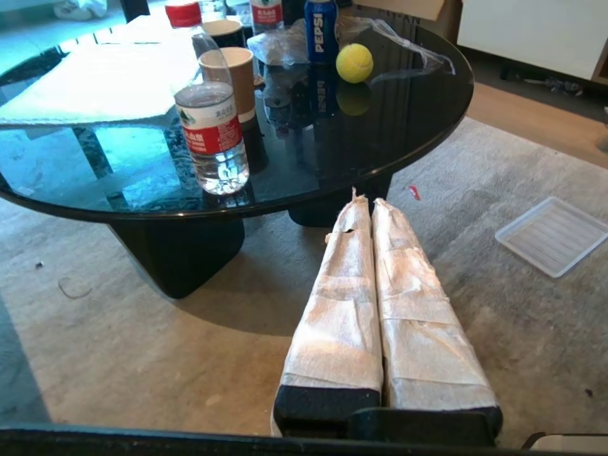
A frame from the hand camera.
What is the distance between the camera and the spot at pixel x=487, y=150?
Approx. 135.4 cm.
Along the viewing direction, how far away is the spot at pixel x=286, y=239?
Approx. 108.8 cm.
Report the depth value at the spot at pixel x=560, y=198.
Approx. 114.0 cm.
Which of the spot at pixel x=44, y=324 or the spot at pixel x=420, y=81 is the shorter distance from the camera?
The spot at pixel x=420, y=81.
How far is the spot at pixel x=420, y=81 located from the spot at pixel x=44, y=324?
Approx. 95.2 cm.
Calculate the distance from the spot at pixel x=286, y=239 to the spot at pixel x=560, y=198.
Approx. 80.2 cm.
